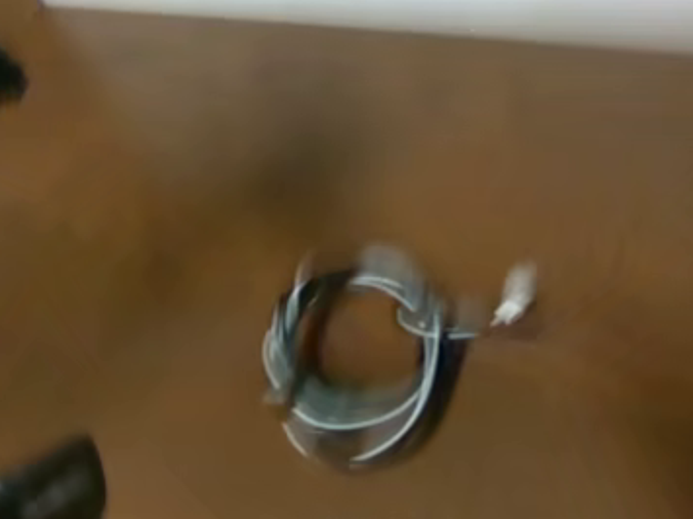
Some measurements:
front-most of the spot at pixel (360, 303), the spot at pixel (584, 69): The spot at pixel (360, 303)
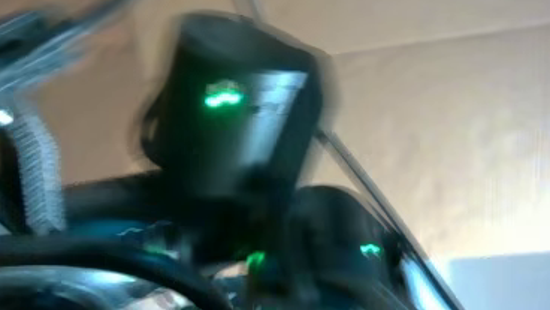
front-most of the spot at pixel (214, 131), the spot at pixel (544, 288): The spot at pixel (214, 131)
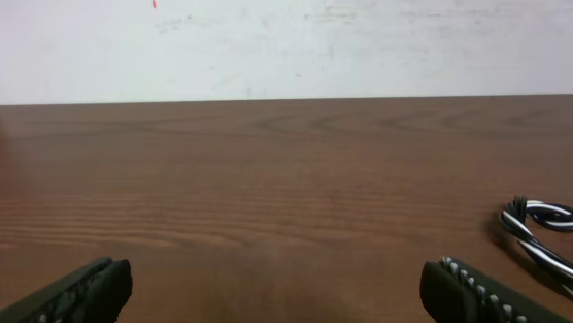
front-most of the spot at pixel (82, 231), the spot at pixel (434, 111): The spot at pixel (82, 231)
